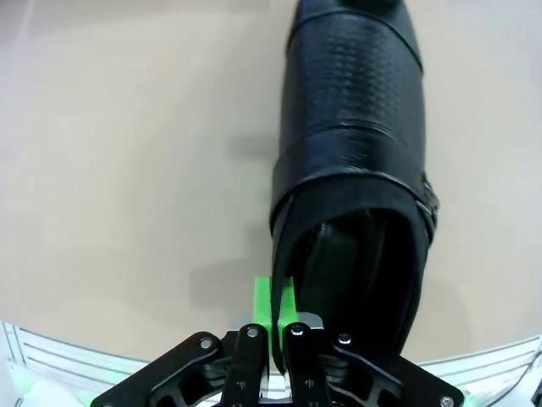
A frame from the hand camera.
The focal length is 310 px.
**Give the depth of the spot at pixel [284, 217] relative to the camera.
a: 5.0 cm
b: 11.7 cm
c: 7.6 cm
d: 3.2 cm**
b: 11.7 cm

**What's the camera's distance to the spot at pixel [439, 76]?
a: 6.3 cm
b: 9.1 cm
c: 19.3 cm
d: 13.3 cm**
c: 19.3 cm

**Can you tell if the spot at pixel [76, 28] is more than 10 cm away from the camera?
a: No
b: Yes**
b: Yes

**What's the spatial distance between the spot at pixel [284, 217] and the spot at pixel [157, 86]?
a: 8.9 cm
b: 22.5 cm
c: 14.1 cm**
c: 14.1 cm

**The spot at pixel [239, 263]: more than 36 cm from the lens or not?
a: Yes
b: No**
b: No

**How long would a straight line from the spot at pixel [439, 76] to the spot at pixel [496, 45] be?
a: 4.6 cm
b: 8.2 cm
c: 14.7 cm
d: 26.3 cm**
b: 8.2 cm

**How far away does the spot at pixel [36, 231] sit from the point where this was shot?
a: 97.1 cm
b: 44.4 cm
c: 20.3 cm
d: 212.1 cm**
c: 20.3 cm

